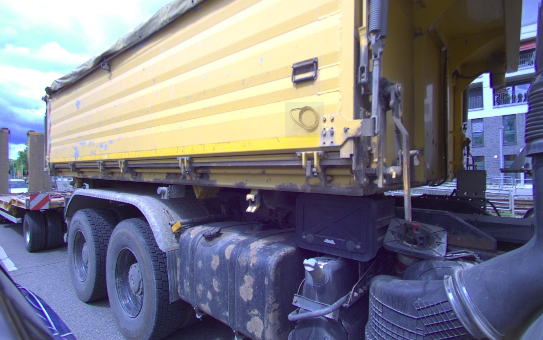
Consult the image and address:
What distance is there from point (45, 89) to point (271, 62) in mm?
4066

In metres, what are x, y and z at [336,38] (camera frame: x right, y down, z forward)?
(0.28, -0.51, 1.13)

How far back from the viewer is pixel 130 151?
236cm

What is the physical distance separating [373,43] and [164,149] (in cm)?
162

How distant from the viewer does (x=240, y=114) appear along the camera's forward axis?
184 cm

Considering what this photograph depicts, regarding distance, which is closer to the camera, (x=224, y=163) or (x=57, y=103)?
(x=224, y=163)

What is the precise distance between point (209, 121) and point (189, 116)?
0.14 metres

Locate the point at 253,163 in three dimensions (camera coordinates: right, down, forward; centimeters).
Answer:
(-7, -3, 150)

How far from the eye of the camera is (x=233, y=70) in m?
1.52

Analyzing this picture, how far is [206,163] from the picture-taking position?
63.0 inches

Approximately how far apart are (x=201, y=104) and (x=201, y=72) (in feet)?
1.27

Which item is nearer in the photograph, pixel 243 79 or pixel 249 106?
pixel 243 79

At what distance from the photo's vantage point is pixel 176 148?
209cm

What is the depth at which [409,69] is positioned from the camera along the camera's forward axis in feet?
4.07

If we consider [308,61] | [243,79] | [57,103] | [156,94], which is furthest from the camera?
[57,103]

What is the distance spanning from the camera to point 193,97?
1.93 meters

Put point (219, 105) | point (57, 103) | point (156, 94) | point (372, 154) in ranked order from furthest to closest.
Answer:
point (57, 103)
point (219, 105)
point (156, 94)
point (372, 154)

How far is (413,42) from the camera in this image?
48.7 inches

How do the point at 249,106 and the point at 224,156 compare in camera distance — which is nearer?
the point at 224,156

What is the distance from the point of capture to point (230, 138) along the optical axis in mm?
1888

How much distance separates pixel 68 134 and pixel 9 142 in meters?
12.0

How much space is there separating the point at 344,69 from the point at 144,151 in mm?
1858

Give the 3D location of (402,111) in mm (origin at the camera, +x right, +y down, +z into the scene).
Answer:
(610, -254, 1275)
